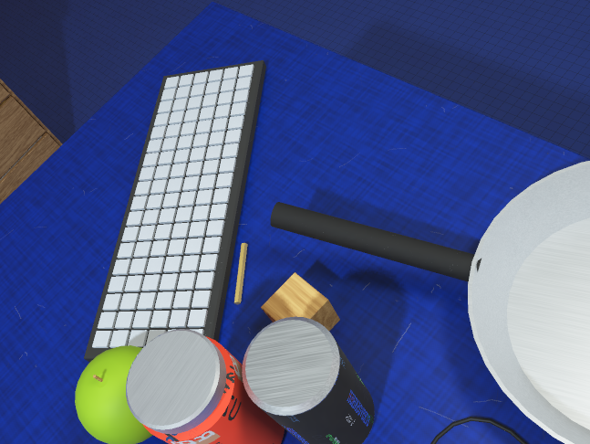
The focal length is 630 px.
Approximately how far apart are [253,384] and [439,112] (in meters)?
0.354

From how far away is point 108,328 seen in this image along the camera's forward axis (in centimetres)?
58.9

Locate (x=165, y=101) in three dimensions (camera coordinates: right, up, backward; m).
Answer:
(-0.151, 0.139, -0.735)

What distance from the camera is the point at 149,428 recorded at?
16.17 inches

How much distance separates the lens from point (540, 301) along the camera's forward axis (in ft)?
1.616

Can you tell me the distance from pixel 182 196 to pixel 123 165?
0.119m

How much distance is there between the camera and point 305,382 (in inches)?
15.30

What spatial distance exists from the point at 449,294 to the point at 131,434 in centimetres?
27.9

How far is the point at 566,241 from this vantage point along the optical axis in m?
0.512

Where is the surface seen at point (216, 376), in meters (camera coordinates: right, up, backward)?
(-0.050, -0.098, -0.396)

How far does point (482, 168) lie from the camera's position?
1.895 feet

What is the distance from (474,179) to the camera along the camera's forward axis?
574mm

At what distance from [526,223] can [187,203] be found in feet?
1.065

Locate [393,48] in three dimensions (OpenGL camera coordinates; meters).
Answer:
(0.298, 0.523, -1.925)

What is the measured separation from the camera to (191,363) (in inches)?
16.00

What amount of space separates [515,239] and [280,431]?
241mm

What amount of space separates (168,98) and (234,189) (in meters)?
0.174

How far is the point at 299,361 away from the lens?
0.397m
